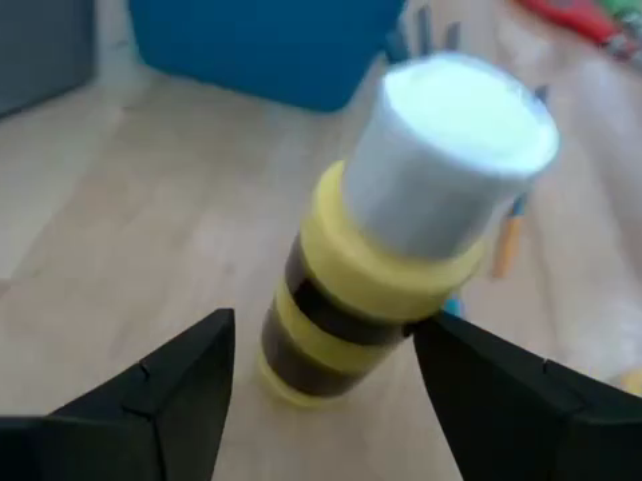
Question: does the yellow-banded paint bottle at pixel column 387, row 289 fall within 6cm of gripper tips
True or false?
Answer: True.

